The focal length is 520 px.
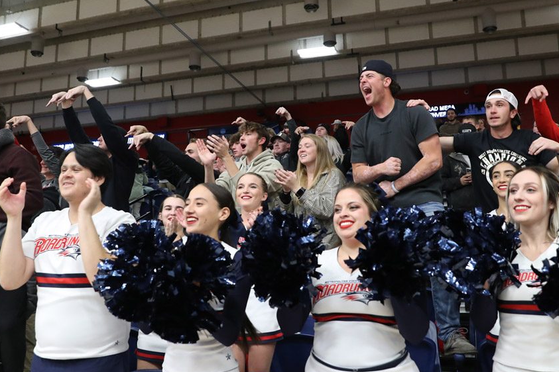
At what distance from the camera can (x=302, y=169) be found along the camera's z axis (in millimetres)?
3446

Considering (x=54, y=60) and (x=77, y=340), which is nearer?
(x=77, y=340)

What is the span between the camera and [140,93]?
12624 millimetres

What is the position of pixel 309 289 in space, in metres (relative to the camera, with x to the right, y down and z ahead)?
(0.10, 0.34, 1.69)

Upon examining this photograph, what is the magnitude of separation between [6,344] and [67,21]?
24.8ft

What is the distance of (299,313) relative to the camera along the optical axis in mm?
1709

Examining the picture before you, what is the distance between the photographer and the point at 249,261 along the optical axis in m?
1.63

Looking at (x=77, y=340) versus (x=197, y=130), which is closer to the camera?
(x=77, y=340)

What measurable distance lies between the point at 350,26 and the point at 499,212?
24.0ft

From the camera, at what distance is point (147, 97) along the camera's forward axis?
12528 millimetres

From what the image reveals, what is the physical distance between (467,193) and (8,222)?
10.8 ft

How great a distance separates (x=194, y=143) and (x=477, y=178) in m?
2.01

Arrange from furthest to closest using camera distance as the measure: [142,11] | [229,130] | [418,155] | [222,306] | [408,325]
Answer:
[229,130]
[142,11]
[418,155]
[222,306]
[408,325]

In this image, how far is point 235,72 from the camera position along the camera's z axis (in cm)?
1179

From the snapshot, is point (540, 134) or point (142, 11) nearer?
point (540, 134)

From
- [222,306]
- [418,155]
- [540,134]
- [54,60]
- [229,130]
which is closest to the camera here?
[222,306]

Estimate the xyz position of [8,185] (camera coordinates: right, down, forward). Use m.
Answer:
(-1.12, 0.00, 2.13)

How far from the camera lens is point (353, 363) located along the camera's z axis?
5.47ft

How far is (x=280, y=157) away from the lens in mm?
5293

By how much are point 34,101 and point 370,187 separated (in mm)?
13428

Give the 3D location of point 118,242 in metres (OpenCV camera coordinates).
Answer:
(-0.54, 0.19, 1.74)

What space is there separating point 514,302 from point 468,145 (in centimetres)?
163

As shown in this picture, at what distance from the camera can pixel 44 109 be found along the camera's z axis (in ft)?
44.2
